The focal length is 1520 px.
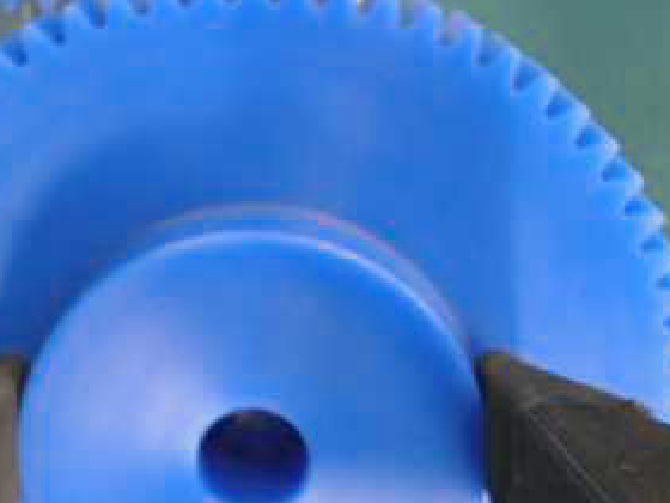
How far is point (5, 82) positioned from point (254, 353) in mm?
40

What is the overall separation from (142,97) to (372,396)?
41mm

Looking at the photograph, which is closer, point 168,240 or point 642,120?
point 168,240

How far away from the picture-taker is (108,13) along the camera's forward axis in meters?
0.163

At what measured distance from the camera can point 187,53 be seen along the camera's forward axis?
0.536 ft

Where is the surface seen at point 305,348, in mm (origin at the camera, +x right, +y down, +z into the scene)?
(-3, 10, 158)

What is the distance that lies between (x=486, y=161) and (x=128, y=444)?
4.9 cm

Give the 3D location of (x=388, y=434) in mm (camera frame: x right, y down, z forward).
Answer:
(6, 19, 160)

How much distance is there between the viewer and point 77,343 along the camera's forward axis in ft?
0.514

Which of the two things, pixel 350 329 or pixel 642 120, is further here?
pixel 642 120

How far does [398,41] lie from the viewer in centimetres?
16.4

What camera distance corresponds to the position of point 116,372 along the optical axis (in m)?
0.158

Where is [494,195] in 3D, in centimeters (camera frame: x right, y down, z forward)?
(1.7, -0.6, 16.8)

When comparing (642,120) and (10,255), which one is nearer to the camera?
(10,255)

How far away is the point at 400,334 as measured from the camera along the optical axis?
0.157 metres

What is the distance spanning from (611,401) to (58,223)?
64 mm

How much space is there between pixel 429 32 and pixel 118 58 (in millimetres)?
33

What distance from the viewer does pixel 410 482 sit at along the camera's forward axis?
16.1 cm

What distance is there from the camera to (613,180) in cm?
16.8

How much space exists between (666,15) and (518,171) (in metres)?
0.100

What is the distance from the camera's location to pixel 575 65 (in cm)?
25.8
